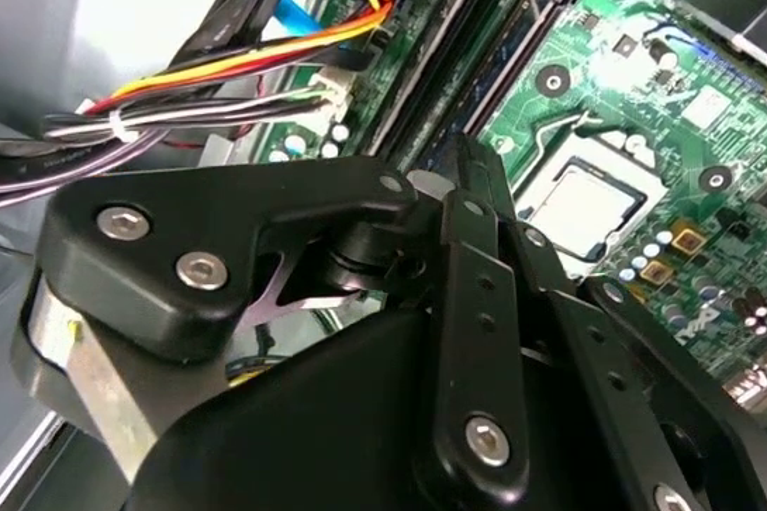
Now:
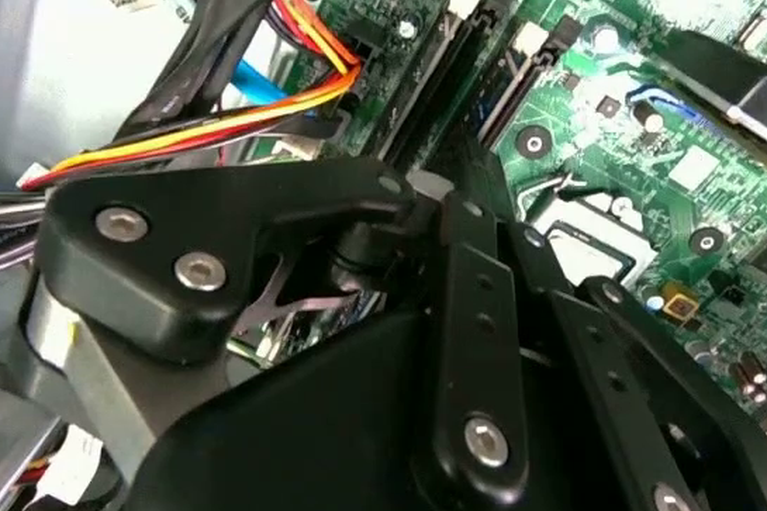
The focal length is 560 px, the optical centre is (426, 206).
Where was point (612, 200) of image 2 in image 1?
[627, 138]
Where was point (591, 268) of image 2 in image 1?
[605, 203]
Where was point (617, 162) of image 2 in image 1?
[632, 101]
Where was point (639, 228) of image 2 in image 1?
[651, 165]
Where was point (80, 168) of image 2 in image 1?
[137, 93]
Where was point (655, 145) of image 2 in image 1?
[669, 84]
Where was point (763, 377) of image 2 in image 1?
[765, 311]
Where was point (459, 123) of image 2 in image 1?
[483, 63]
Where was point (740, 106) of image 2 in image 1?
[745, 34]
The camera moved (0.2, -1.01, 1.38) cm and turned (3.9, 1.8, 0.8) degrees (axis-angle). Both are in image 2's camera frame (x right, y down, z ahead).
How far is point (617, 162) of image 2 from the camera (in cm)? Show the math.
In image 1: (632, 101)
Lens distortion: small
Corrected for the turn = (632, 101) rotated by (-3.9, -1.8, -0.8) degrees = (609, 138)
Shift in y = 138 - 162 = -24 px
Pixels from centre = 138 - 206 = -68 px
Depth = (focal length * move down - pixels from centre * move ahead) / shift = (560 * (-1.01) - (-68) * 1.38) / (-24) = (-565.6 - (-93.84)) / (-24) = -471.76 / (-24) = 19.7 cm
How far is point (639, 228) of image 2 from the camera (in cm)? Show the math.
In image 1: (651, 165)
Lens distortion: small
Corrected for the turn = (651, 165) rotated by (-3.9, -1.8, -0.8) degrees = (630, 200)
Shift in y = 200 - 228 = -28 px
Pixels from centre = 200 - 206 = -6 px
Depth = (focal length * move down - pixels from centre * move ahead) / shift = (560 * (-1.01) - (-6) * 1.38) / (-28) = (-565.6 - (-8.28)) / (-28) = -557.32 / (-28) = 19.9 cm
